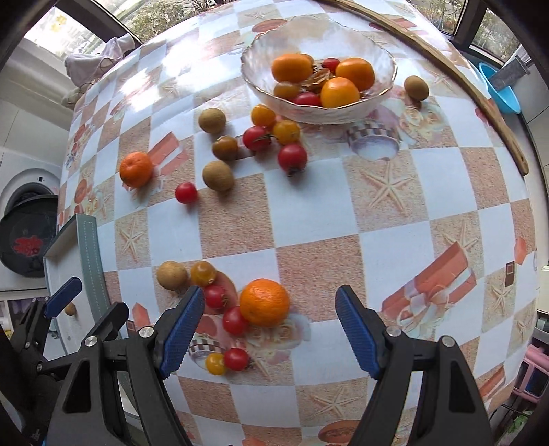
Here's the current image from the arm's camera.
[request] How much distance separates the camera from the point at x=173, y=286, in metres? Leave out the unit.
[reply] 0.165
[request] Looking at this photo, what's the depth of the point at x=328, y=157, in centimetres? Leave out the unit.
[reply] 15.9
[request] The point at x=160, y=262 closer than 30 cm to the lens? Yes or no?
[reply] Yes.
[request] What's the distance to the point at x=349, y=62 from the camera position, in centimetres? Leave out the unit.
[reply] 12.3
